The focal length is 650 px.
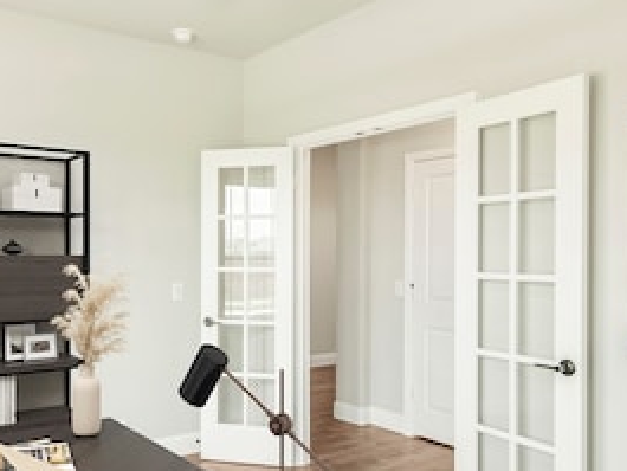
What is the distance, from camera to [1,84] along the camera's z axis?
367cm

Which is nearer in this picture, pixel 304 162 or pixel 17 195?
pixel 17 195

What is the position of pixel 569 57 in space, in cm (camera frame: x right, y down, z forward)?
(105, -74, 296)

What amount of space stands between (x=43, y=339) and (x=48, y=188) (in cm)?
87

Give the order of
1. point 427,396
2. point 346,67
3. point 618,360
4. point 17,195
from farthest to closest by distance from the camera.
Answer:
point 427,396, point 346,67, point 17,195, point 618,360

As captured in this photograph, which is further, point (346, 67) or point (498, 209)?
point (346, 67)

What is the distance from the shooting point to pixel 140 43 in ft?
14.2

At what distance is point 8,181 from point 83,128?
62cm

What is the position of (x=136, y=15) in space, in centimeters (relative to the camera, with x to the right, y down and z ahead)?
(-110, -133, 389)

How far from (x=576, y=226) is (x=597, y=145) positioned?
1.14ft

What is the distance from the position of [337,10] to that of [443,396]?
9.41 ft

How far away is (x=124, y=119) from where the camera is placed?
13.9 feet

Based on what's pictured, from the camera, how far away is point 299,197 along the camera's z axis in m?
4.44

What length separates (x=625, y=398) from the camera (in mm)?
2761

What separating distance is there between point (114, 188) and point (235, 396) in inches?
65.3

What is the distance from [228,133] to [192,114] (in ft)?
1.10

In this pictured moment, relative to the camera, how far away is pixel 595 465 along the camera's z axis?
2.83 metres

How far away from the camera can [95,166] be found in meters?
4.08

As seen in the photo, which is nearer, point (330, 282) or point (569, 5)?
point (569, 5)

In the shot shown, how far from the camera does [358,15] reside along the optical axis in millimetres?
4006

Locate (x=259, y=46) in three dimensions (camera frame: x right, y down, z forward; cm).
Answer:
(-41, -133, 461)

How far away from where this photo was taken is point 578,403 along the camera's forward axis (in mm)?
2777

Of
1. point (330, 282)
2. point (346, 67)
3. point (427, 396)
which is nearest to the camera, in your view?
point (346, 67)
